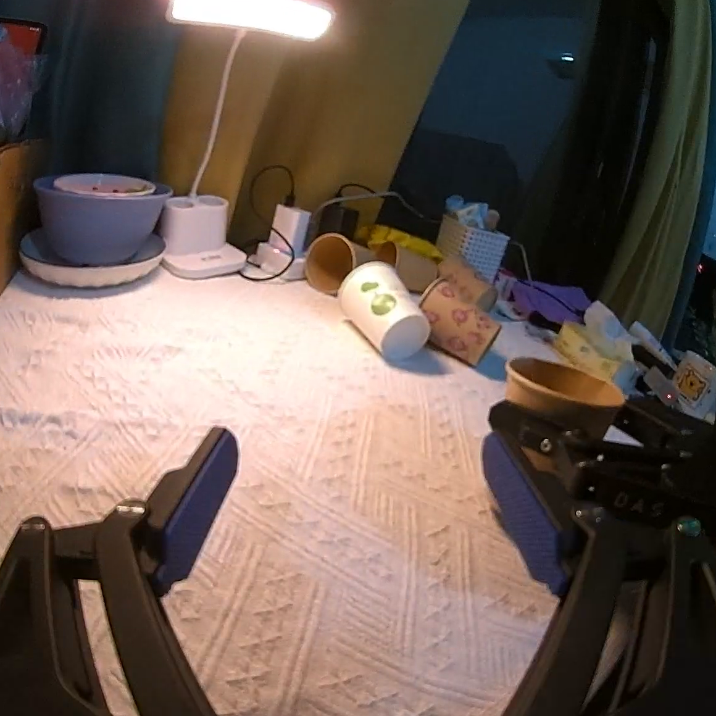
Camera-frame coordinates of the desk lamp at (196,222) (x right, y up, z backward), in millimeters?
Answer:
(-191, 137, -408)
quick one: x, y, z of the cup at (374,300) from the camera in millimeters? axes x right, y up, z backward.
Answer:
(17, 34, -351)
